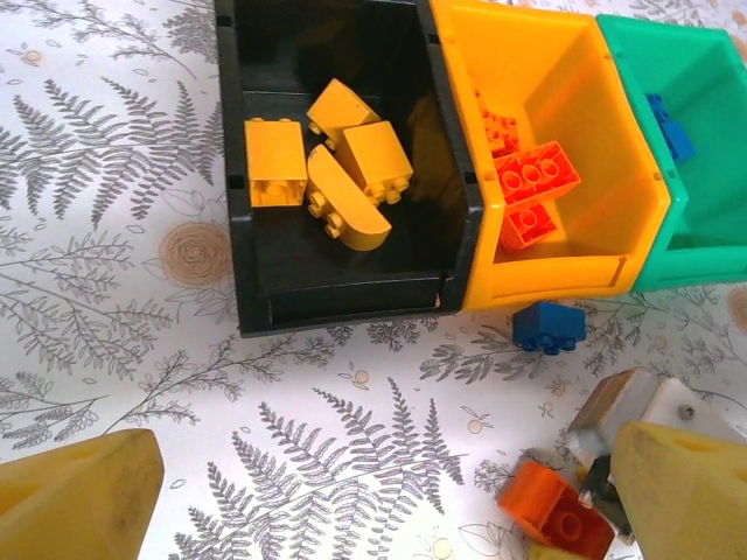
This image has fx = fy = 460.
1. Where should a robot be, left or right of the green plastic bin @ (692, 264), to push it away from the side edge of the picture it's nearest?
right
2. From the camera's view, which way, right or left, would the gripper need to slide to meet the single blue brick @ (549, 326)?
right
3. If an object at the centre and the single blue brick @ (549, 326) were listed from left to right, would the single blue brick @ (549, 326) be listed before or after the centre object?
after
